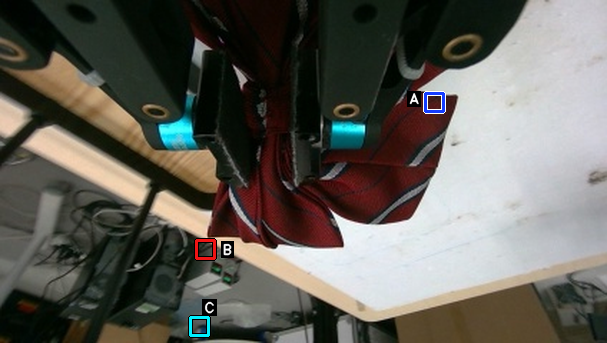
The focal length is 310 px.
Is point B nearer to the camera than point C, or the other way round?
point B
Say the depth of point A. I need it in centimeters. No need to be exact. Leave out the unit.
12
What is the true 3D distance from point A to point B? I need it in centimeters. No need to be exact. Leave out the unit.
167
